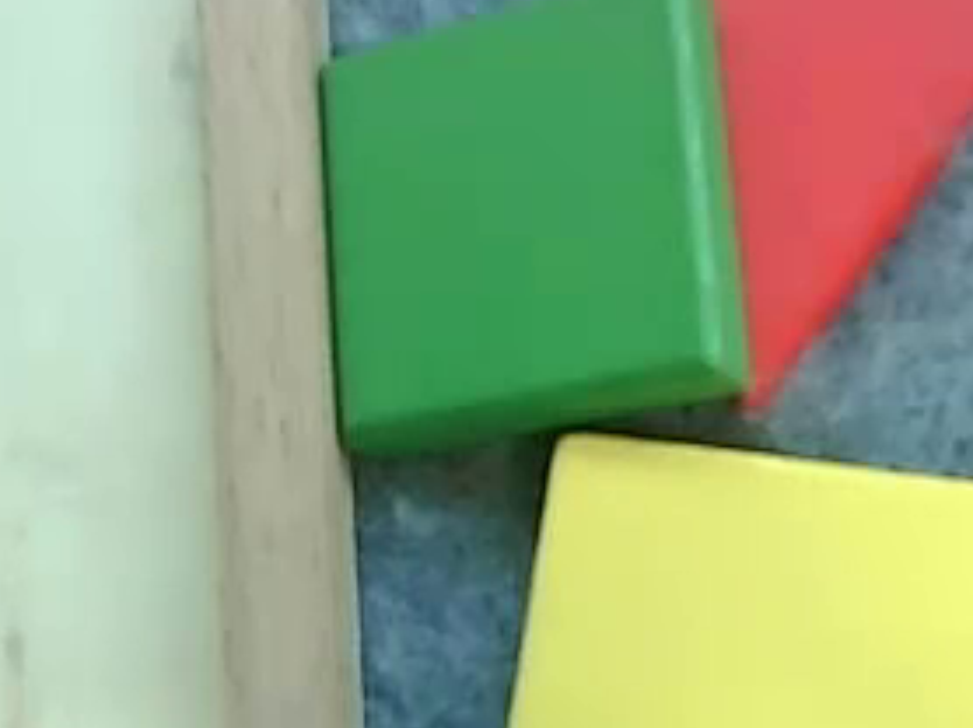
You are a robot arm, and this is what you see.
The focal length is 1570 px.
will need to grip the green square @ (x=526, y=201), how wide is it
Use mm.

35

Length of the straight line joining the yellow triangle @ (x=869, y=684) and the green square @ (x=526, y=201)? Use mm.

49

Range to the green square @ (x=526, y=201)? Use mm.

132

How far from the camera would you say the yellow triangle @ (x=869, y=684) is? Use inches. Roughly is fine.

5

